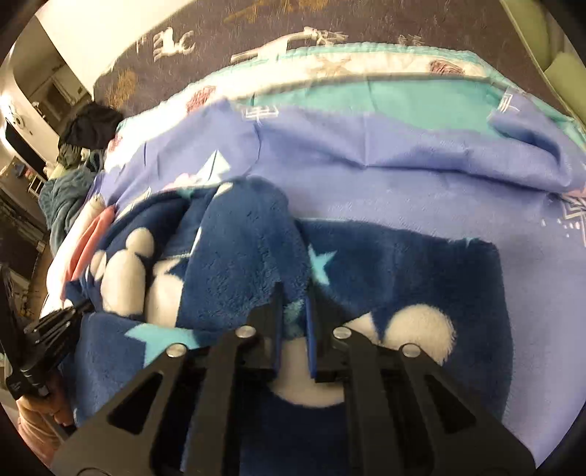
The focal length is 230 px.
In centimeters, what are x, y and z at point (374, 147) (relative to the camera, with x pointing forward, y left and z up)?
(20.6, -8.1, 8.5)

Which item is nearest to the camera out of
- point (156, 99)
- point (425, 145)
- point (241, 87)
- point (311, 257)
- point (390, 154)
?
point (311, 257)

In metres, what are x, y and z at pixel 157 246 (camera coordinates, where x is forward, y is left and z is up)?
(0.178, 0.124, -0.013)

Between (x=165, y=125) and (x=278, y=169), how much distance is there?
0.43 meters

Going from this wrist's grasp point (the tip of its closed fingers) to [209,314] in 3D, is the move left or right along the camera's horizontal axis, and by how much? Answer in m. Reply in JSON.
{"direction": "left", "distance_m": 0.049}

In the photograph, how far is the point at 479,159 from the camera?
12.5cm

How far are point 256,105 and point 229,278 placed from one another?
14.70 inches

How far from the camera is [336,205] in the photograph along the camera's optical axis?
0.585 ft

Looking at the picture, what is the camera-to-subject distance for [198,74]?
1.772 feet

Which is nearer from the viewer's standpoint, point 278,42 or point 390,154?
point 390,154

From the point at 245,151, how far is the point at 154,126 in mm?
401

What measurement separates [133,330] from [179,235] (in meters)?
0.11

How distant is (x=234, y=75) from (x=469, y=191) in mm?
533

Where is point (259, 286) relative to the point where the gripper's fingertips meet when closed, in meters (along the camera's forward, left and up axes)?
(-0.011, 0.019, 0.008)

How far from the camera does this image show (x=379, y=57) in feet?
1.14

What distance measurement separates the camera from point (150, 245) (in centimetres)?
17.1

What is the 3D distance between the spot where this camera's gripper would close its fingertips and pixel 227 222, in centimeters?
6.8

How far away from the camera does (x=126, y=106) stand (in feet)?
2.29

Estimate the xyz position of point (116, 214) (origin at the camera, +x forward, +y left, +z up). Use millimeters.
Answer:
(401, 409, 41)

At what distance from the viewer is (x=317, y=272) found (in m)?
0.11

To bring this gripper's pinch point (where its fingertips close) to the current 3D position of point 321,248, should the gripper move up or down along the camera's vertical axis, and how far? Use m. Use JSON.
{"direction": "up", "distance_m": 0.028}

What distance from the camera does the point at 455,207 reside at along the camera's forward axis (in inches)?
4.91

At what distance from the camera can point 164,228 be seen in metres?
0.19

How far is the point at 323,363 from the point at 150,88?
104.0 cm

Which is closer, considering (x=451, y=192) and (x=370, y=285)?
(x=370, y=285)

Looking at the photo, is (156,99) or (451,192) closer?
(451,192)

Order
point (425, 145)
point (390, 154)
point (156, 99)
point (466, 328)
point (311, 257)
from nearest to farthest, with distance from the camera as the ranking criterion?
point (466, 328) → point (311, 257) → point (425, 145) → point (390, 154) → point (156, 99)
